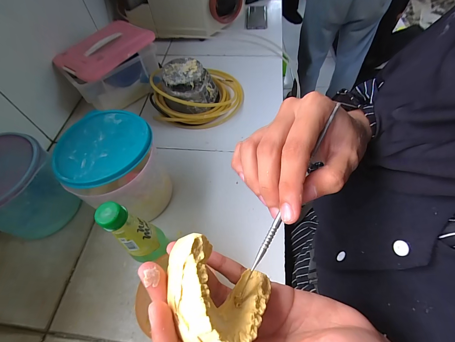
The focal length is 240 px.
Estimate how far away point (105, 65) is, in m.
0.60
